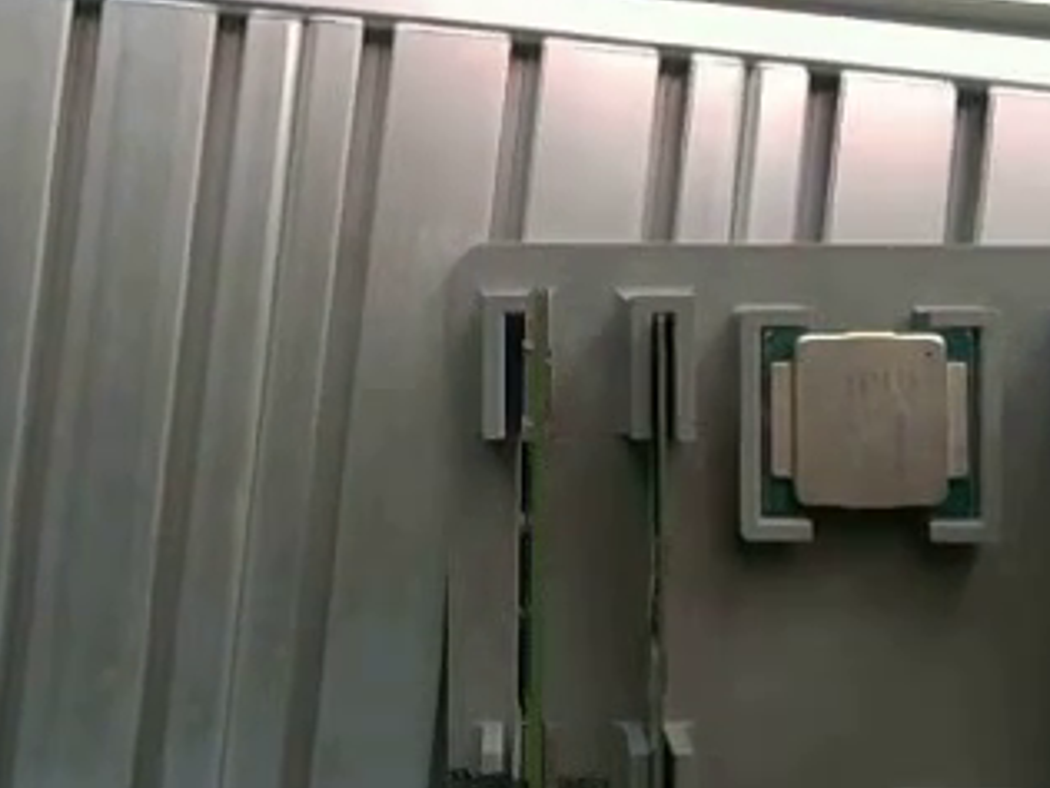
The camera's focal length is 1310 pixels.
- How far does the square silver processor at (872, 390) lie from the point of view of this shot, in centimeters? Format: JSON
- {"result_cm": 32.5}
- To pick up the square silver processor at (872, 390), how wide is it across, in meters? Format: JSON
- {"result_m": 0.038}
